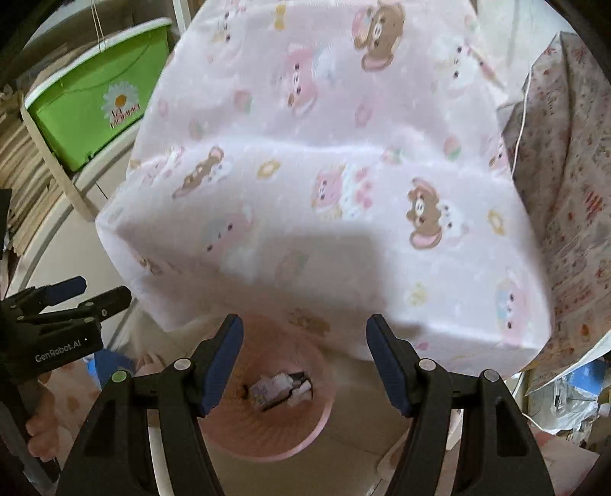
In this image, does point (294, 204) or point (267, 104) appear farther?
point (267, 104)

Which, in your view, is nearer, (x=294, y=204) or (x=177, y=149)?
(x=294, y=204)

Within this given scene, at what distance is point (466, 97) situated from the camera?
0.171 meters

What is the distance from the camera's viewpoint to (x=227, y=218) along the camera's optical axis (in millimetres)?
215

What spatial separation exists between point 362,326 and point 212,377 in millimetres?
129

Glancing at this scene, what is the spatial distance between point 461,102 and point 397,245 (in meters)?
0.194

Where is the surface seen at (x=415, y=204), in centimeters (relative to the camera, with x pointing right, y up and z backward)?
(10.8, 5.1, -20.8)

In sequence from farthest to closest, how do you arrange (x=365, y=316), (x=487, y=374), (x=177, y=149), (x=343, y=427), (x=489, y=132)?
(x=343, y=427) → (x=177, y=149) → (x=489, y=132) → (x=365, y=316) → (x=487, y=374)

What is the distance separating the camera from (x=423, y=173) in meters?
0.235

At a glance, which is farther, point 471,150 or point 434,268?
point 471,150

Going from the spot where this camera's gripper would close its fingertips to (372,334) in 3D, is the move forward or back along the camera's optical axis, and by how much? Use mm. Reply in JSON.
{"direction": "back", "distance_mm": 26}

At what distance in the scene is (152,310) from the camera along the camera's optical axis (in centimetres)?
35.6

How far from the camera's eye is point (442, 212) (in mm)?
201

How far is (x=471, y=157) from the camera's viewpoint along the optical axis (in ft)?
0.718

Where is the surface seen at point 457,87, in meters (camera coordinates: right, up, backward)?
(0.168, 0.188, -0.166)

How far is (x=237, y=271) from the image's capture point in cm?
18.2

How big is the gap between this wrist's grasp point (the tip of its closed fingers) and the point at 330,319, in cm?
6.0

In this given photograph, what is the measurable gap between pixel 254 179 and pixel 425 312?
0.694 ft

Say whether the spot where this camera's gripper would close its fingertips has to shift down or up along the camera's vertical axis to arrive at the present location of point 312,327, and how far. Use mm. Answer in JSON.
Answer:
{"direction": "down", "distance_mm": 36}

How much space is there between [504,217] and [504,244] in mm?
45

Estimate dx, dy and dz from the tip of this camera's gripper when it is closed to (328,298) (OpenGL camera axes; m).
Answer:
(0.016, 0.007, -0.038)

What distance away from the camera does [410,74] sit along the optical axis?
0.564 feet

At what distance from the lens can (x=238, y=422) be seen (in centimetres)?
37.2

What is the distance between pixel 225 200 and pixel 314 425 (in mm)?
344

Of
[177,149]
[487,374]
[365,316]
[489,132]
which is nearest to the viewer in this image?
[487,374]

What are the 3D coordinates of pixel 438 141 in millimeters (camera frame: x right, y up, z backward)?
(158, 137, -221)

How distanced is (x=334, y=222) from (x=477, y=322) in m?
0.148
